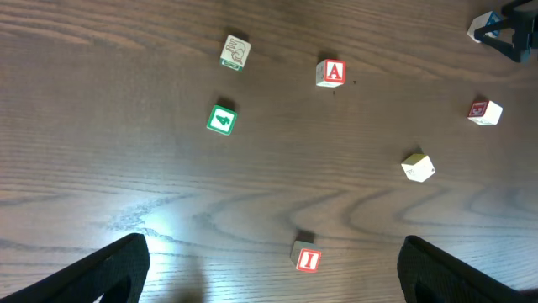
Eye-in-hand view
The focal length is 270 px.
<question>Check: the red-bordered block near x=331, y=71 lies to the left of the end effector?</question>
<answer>no</answer>
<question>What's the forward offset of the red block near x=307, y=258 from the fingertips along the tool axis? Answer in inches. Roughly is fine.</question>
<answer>Around 8in forward.</answer>
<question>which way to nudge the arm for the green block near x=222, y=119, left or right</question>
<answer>From what I can see, left.</answer>
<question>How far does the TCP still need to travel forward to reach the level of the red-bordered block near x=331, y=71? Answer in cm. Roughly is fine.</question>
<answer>Looks like 30cm.</answer>
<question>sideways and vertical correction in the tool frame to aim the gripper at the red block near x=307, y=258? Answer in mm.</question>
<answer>Move the gripper 49mm right and 222mm down.</answer>
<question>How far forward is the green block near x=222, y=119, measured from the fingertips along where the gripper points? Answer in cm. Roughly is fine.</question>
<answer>Close to 25cm.</answer>
